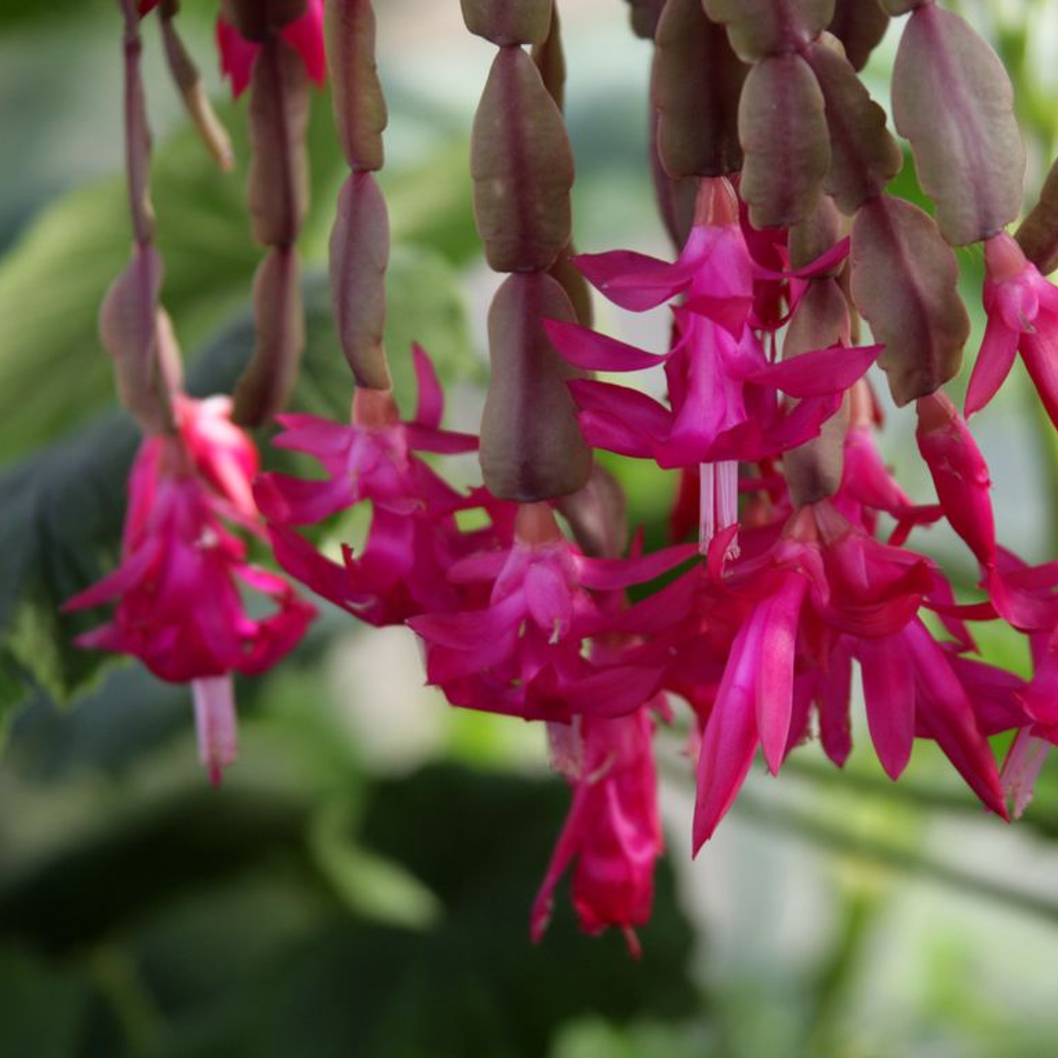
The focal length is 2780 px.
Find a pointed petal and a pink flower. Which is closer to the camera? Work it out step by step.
Pointed petal: pixel (889, 701), depth ≈ 41.8 cm
Pink flower: pixel (196, 573), depth ≈ 48.3 cm
Compare the depths: 41.8 < 48.3
Closer: pointed petal
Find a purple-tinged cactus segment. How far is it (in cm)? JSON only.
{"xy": [530, 397], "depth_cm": 43.0}
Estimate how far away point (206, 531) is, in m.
0.490
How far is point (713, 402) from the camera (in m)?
0.410
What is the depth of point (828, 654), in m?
0.429
